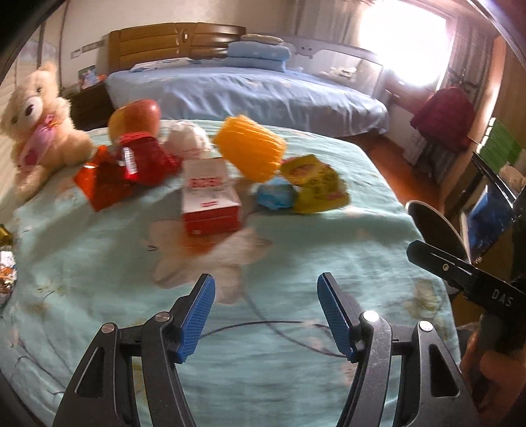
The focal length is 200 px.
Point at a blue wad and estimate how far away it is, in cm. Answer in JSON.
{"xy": [276, 195], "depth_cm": 20.5}
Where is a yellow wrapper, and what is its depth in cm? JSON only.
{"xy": [316, 187], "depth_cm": 19.1}
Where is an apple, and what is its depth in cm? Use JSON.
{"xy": [135, 115], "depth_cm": 21.2}
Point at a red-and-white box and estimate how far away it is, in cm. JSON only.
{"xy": [210, 197], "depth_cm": 17.2}
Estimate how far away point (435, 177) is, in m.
1.68
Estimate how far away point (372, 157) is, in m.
1.61
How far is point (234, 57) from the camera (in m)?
1.24
